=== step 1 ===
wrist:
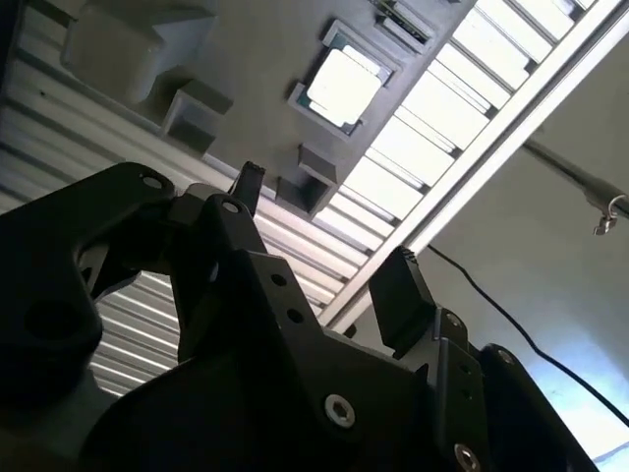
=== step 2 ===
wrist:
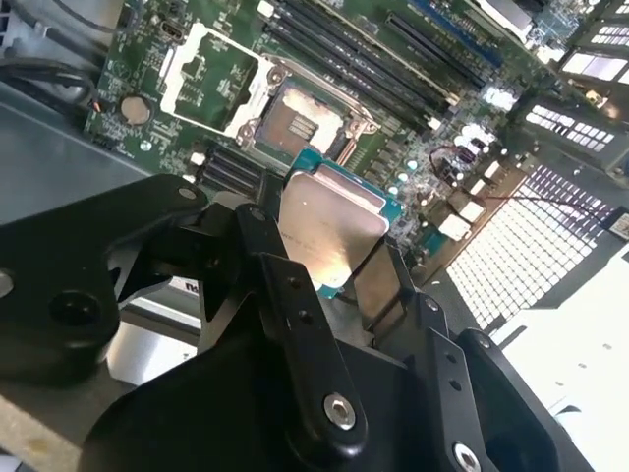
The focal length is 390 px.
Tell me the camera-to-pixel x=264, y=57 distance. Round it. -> 11 in, roughly.
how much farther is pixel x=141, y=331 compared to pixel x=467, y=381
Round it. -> Looks like 5 in.
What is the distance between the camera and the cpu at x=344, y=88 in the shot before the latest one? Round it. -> I'd estimate 11 in.
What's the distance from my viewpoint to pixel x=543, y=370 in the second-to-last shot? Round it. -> Approximately 69 in.
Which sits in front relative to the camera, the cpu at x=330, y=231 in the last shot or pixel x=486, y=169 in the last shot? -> The cpu at x=330, y=231 in the last shot is closest.
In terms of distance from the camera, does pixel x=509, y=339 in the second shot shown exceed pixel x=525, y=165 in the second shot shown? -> nope
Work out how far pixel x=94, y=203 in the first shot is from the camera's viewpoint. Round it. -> Approximately 3 in.
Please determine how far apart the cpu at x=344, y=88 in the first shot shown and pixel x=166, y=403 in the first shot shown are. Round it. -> roughly 10 in
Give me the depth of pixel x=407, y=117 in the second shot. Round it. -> Close to 12 in.
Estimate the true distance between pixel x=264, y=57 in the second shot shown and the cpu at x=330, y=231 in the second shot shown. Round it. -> roughly 7 in
